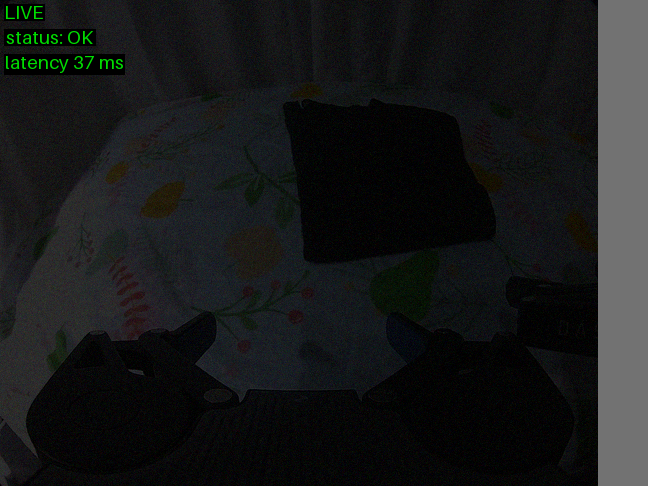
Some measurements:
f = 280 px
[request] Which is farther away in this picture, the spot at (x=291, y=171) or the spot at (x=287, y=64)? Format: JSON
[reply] {"result": "spot at (x=287, y=64)"}
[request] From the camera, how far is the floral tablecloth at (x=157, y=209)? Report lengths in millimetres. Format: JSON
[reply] {"result_mm": 357}
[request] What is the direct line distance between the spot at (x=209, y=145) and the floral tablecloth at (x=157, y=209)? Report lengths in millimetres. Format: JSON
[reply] {"result_mm": 144}
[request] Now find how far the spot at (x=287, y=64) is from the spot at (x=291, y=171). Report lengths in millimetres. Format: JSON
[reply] {"result_mm": 310}
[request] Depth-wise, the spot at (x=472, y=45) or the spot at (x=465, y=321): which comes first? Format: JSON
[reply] {"result": "spot at (x=465, y=321)"}
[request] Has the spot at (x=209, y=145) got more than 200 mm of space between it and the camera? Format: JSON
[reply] {"result": true}
